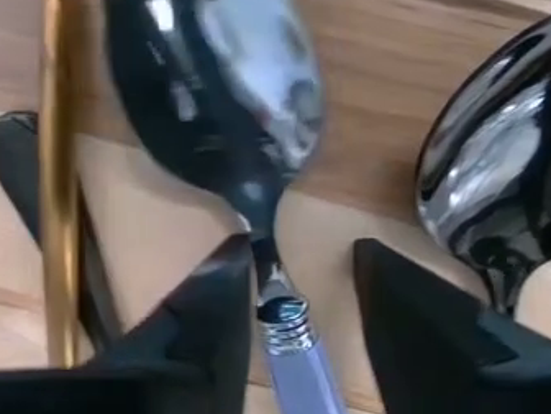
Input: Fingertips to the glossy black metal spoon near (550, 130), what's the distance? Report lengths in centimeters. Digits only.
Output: 5.0
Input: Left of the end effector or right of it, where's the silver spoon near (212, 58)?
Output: left
